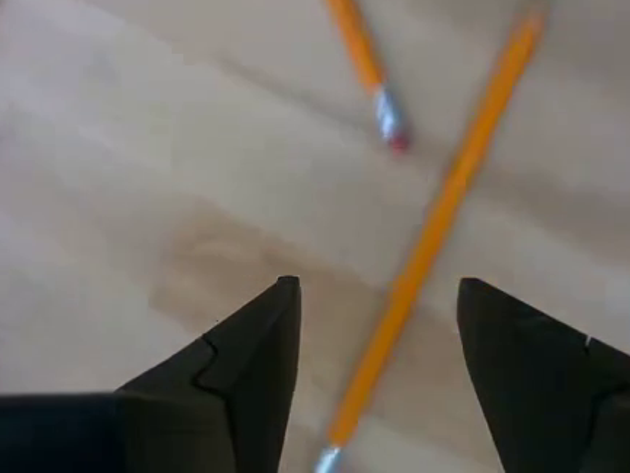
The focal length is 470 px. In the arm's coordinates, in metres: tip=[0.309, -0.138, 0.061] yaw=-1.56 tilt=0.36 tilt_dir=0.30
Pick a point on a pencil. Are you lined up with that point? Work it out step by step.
Pencil: at (429, 237)
Where the gripper would land: (385, 268)
Offset right in the picture: about 0.015 m
Offset up in the picture: about 0.011 m
Picture right, in the arm's axes = (cos(yaw), sin(yaw)) = (cos(-1.56), sin(-1.56)) = (0.011, -1.000)
Picture up, in the arm's axes = (-sin(yaw), cos(yaw)) = (1.000, 0.011)
Move = offset right * picture right + offset up * picture up = 0.015 * (0.011, -1.000) + 0.011 * (1.000, 0.011) = (0.011, -0.015) m
Goal = tip + move = (0.309, -0.138) + (0.011, -0.015) = (0.320, -0.153) m
Distance to move = sqrt(0.011^2 + (-0.015)^2) = 0.019 m
Lined up (within 0.02 m)? 0.019 < 0.02, so yes
